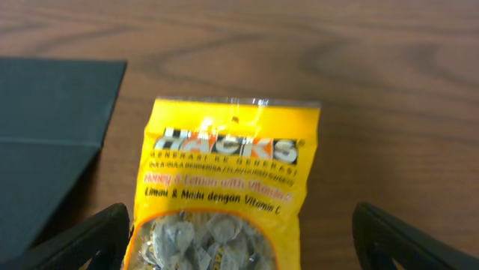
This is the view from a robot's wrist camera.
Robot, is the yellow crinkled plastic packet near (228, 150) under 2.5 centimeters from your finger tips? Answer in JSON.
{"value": false}
